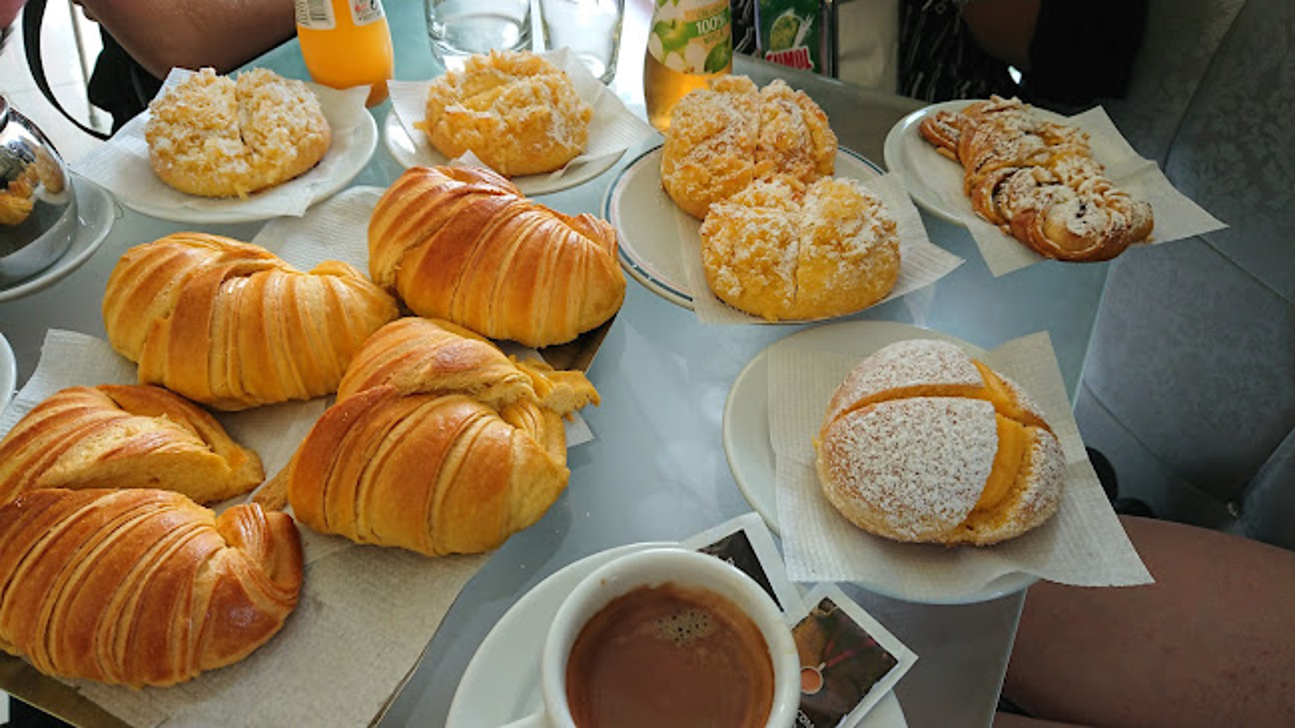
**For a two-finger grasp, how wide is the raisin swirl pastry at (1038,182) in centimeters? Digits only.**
7.2

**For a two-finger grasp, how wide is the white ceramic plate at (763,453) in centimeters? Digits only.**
15.4

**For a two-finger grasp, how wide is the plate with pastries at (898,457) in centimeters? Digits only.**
14.7

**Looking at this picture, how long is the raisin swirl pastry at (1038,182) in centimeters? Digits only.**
13.8

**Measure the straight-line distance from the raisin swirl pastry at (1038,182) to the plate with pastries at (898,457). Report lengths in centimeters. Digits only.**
26.2

